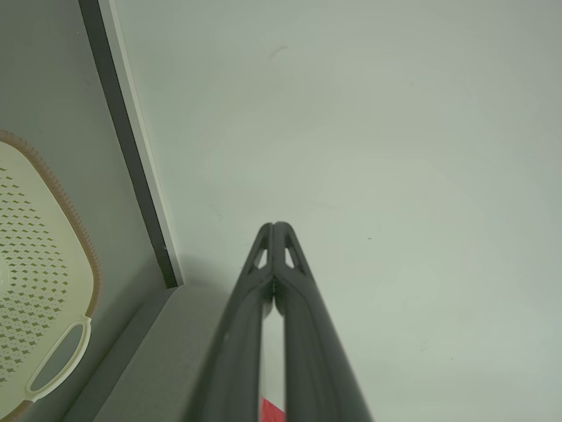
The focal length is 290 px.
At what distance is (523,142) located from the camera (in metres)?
0.334

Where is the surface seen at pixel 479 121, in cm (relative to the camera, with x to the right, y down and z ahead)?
(22.2, -10.1, 32.3)

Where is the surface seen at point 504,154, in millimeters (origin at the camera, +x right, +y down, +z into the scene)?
(266, -67, 344)

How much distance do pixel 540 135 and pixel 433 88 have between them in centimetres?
13.7

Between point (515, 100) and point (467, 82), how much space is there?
0.061 metres

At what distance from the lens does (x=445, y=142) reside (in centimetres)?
33.8

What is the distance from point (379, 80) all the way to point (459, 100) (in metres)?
0.088

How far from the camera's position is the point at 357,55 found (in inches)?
12.91

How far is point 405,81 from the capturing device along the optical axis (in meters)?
0.329

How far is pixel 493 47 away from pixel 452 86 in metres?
0.053

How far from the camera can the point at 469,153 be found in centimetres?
34.4

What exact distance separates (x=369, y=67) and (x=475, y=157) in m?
0.168

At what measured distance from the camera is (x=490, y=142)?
1.108 feet

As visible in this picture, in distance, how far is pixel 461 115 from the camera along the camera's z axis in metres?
0.321

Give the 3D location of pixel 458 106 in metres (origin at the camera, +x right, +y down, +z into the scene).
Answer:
(0.195, -0.115, 0.317)

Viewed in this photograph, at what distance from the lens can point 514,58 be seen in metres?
0.297

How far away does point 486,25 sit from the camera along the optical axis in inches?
11.43
